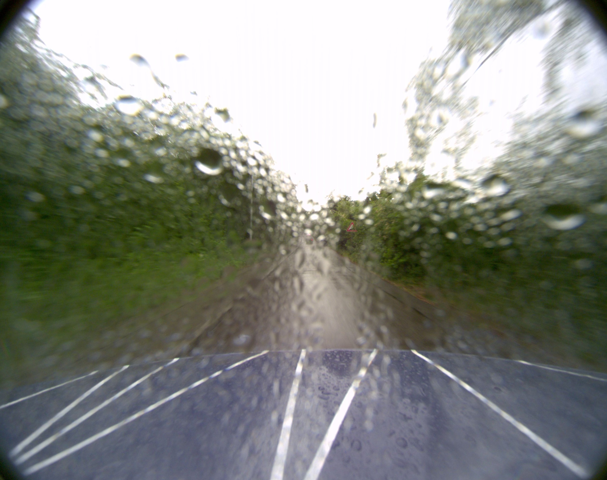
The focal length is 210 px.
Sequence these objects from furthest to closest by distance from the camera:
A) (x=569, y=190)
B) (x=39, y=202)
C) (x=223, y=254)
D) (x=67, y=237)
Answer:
1. (x=223, y=254)
2. (x=67, y=237)
3. (x=39, y=202)
4. (x=569, y=190)

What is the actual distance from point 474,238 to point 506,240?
589 millimetres

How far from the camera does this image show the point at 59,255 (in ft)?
13.2

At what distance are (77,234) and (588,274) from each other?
852cm

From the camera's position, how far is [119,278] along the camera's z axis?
4.68 meters

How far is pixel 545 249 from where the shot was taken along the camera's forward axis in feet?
10.7

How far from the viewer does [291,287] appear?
7.39 meters

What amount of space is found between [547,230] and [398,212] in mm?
4427

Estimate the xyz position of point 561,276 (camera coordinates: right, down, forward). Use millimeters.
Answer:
(3593, 475, 2987)

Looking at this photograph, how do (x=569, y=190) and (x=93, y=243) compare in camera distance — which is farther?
(x=93, y=243)

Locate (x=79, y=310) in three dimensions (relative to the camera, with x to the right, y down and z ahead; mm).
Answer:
(-3562, 1070, 3368)

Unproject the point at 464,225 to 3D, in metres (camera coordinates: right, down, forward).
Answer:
(3.32, -0.34, 4.43)

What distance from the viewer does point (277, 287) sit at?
751cm

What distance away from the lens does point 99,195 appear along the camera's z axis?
4851mm

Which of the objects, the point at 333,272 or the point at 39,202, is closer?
the point at 39,202

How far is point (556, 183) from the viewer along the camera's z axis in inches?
123

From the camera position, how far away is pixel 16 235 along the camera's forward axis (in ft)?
10.8

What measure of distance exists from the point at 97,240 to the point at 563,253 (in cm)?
869

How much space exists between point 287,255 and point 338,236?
5324 mm

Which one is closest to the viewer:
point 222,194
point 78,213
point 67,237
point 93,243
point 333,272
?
point 67,237

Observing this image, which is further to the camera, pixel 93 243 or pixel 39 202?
pixel 93 243

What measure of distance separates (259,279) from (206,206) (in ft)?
20.3

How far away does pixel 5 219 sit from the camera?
3380 mm
